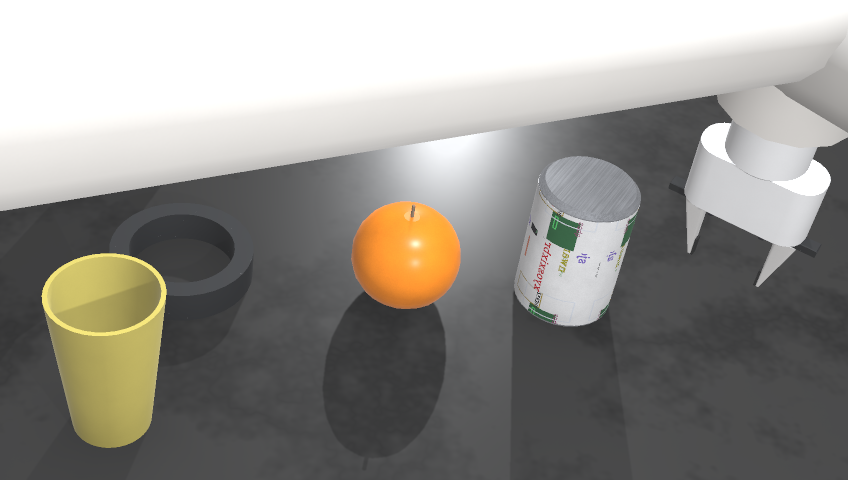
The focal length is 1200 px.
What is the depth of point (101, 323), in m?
0.757
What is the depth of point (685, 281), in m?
0.955
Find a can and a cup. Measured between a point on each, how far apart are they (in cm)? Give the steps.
Can: at (576, 240), depth ≈ 83.9 cm
Cup: at (107, 360), depth ≈ 69.5 cm
Offset in the image plane ≈ 29.9 cm
Depth offset = 83.9 − 69.5 = 14.4 cm
Distance = √(offset in the image plane² + depth offset²) = √(29.9² + 14.4²) = 33.2 cm
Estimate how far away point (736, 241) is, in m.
1.003
